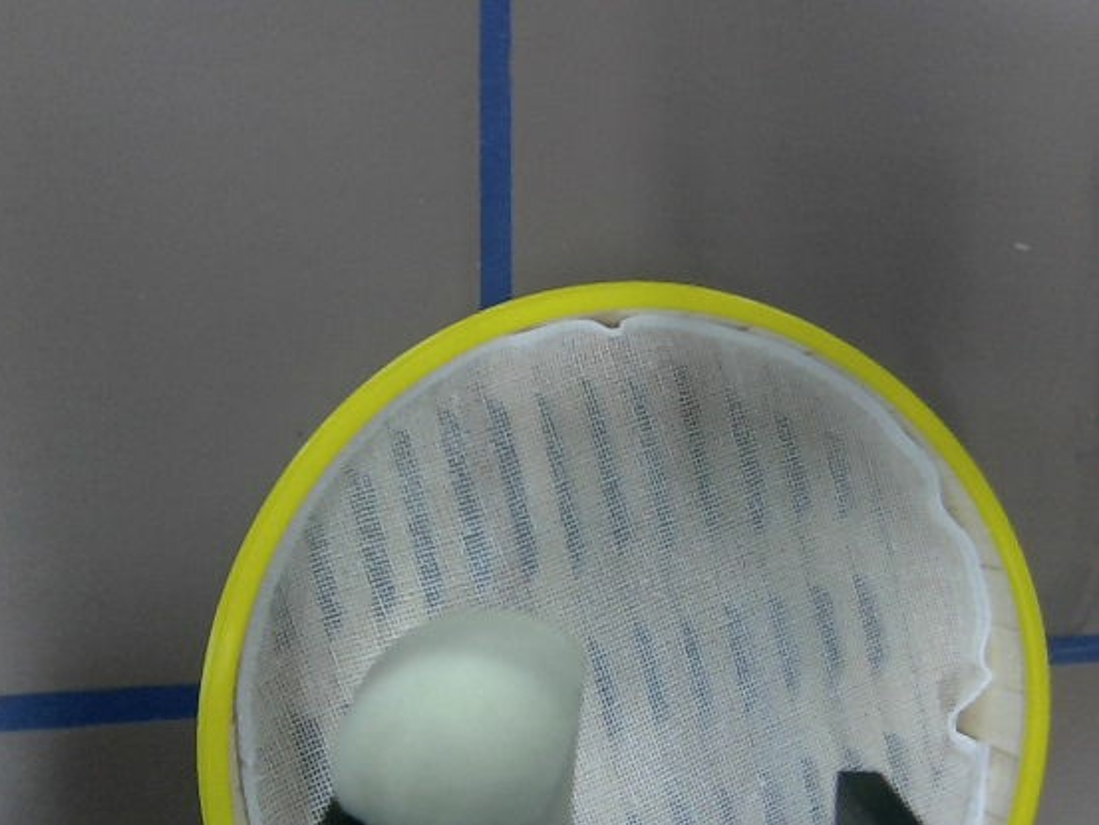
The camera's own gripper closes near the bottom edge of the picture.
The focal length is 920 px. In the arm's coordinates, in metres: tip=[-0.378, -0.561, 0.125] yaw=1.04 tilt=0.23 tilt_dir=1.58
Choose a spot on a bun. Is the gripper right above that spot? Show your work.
Bun: at (468, 764)
Going straight down, the gripper lands at: (582, 778)
Gap right in the image ≈ -0.024 m
Gap up in the image ≈ 0.007 m
Image right, in the arm's axes = (cos(yaw), sin(yaw)) = (cos(1.04), sin(1.04)) = (0.506, 0.862)
Image up, in the arm's axes = (-sin(yaw), cos(yaw)) = (-0.862, 0.506)
Move = gap right * image right + gap up * image up = -0.024 * (0.506, 0.862) + 0.007 * (-0.862, 0.506) = (-0.018, -0.017) m
Goal = tip + move = (-0.378, -0.561) + (-0.018, -0.017) = (-0.396, -0.578) m
Distance to move = sqrt((-0.018)^2 + (-0.017)^2) = 0.025 m
Lined up (within 0.02 m)? 0.025 >= 0.02, so no
